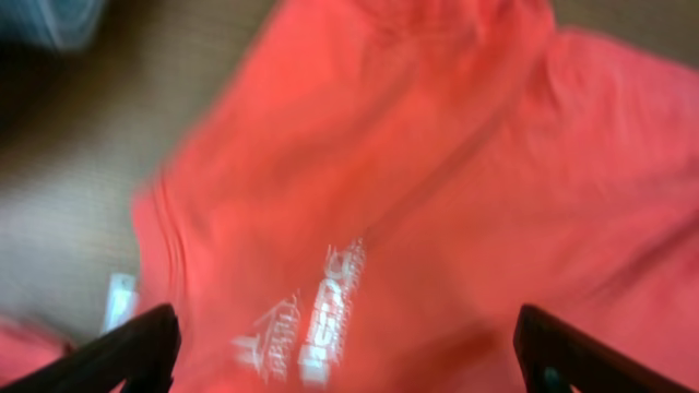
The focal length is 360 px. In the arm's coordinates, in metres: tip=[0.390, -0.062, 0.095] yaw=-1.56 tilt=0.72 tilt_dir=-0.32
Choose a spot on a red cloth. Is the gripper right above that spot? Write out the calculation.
Red cloth: at (430, 174)
Going straight down, the gripper lands at: (294, 299)
Error right in the image: about 0.086 m
Error up in the image: about 0.079 m
Image right, in the arm's axes = (cos(yaw), sin(yaw)) = (cos(-1.56), sin(-1.56)) = (0.011, -1.000)
Image up, in the arm's axes = (-sin(yaw), cos(yaw)) = (1.000, 0.011)
Move = error right * image right + error up * image up = 0.086 * (0.011, -1.000) + 0.079 * (1.000, 0.011) = (0.080, -0.085) m
Goal = tip + move = (0.390, -0.062) + (0.080, -0.085) = (0.470, -0.147) m
Length of the move = sqrt(0.080^2 + (-0.085)^2) = 0.117 m
Lined up (within 0.02 m)? 0.117 >= 0.02, so no
